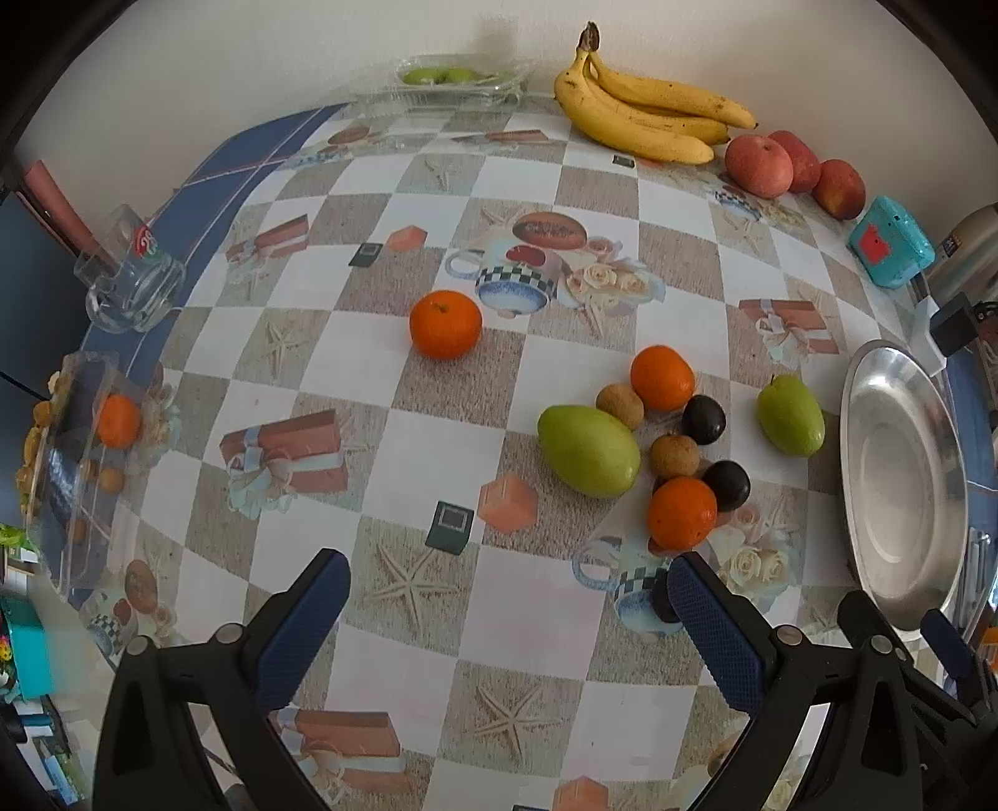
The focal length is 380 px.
1. Would the big green fruit at pixel x=588, y=450 go between two walls 2 centimetres apart? (Y/N)
N
2. How far is the big green fruit at pixel x=588, y=450 from where the picture was taken?
16.3 centimetres
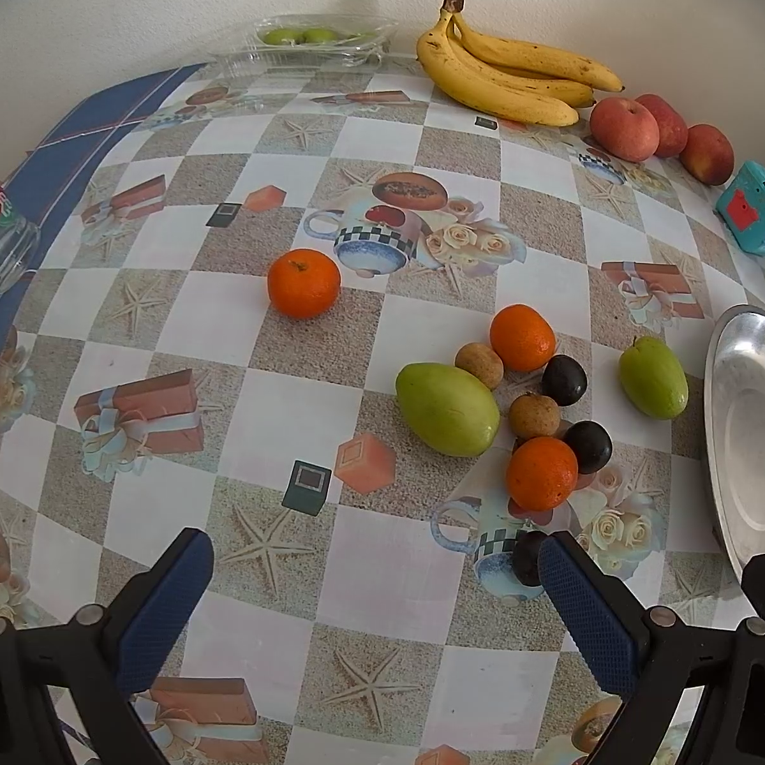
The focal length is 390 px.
3. Would the large green fruit at pixel x=446, y=409 go between two walls 10 centimetres apart? (Y/N)
Y
4. How far is the smaller green fruit at pixel x=654, y=377 from where the picture was taken?
17.3 centimetres
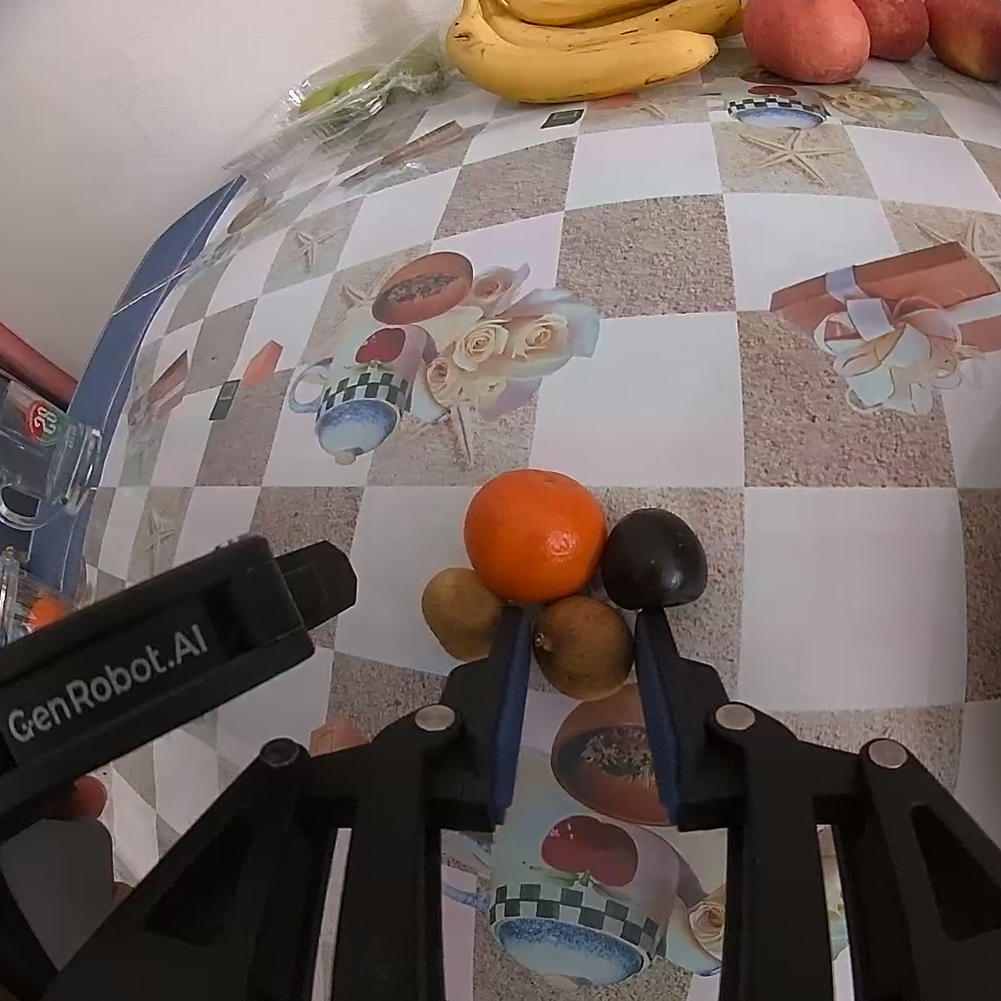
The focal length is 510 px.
5. Would the dark plum at pixel x=654, y=560 go between two walls 1 centimetre apart? (Y/N)
N
6. How far is the dark plum at pixel x=654, y=560 from where the picture was taken?
11.4 centimetres
